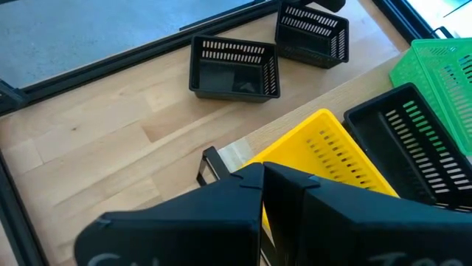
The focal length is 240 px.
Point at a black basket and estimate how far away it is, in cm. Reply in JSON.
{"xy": [312, 34], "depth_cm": 54.8}
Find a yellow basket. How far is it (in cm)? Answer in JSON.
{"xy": [318, 150], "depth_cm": 26.2}
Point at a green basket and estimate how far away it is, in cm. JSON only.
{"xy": [435, 65], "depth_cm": 36.5}
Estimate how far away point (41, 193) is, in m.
0.342
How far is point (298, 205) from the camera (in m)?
0.067
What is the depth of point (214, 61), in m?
0.471
